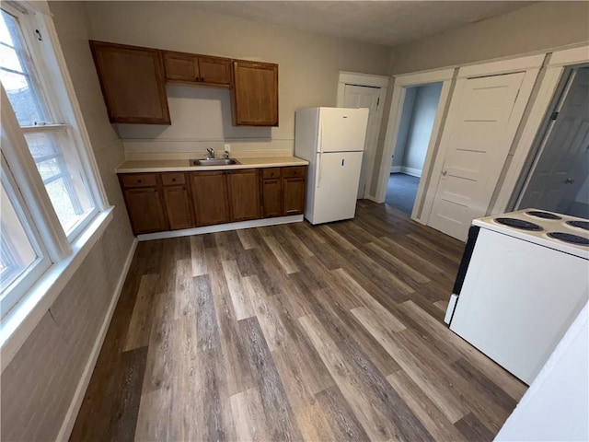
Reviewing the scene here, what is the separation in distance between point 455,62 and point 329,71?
1.63 meters

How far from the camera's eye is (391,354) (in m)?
1.56

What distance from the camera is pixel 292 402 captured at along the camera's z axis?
4.18ft

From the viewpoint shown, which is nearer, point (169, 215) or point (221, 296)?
point (221, 296)

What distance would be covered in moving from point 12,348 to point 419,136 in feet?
25.3

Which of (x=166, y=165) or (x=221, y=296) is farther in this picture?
(x=166, y=165)

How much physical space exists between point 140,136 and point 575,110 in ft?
15.8

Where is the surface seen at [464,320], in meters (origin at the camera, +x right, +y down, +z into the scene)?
(1.22, 0.72, 1.67)

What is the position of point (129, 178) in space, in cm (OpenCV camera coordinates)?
(-178, -46, 251)

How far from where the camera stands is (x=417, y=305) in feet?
6.53

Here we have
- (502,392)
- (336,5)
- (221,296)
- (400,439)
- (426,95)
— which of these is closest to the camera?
(400,439)

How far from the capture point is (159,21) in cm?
260

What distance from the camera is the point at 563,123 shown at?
2.39 meters

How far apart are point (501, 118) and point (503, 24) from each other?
0.95 meters

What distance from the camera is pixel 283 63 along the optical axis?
10.6 feet

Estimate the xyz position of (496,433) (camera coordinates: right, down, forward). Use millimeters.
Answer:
(1017, 1068, 1171)

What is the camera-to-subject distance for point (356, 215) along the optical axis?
3834 mm

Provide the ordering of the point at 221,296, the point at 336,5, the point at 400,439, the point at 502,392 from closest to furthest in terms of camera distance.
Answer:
the point at 400,439 → the point at 502,392 → the point at 221,296 → the point at 336,5

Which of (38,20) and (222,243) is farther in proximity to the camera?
(222,243)

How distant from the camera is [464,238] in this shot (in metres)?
3.06

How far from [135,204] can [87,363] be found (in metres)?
1.73

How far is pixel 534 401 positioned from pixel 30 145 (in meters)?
2.64

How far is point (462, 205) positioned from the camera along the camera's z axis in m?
3.05
